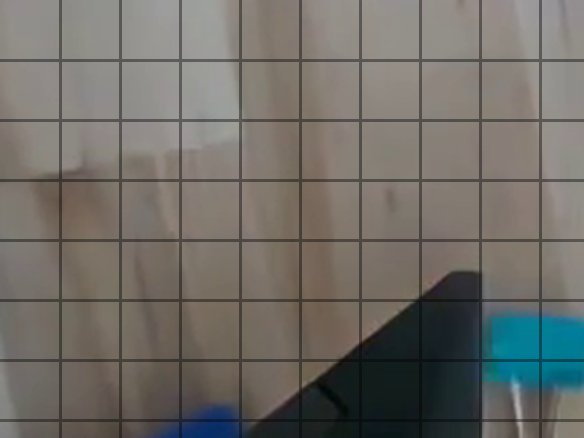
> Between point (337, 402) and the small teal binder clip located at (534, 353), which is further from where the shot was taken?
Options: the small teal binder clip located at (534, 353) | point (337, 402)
the small teal binder clip located at (534, 353)
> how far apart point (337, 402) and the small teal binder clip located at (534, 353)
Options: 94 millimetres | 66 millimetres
66 millimetres
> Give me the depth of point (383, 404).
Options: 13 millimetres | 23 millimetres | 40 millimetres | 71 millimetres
71 millimetres
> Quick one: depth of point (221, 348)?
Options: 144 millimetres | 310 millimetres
144 millimetres
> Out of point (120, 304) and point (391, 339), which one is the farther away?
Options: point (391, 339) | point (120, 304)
point (120, 304)
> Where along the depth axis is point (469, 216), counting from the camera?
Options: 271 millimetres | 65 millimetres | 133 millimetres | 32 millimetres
133 millimetres
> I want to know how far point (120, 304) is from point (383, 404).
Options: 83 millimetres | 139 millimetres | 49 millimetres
83 millimetres
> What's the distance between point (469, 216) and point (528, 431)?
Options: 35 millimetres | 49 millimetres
35 millimetres
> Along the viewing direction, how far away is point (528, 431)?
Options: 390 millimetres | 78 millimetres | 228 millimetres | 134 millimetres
134 millimetres
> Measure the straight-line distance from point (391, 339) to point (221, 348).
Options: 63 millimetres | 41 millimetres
63 millimetres
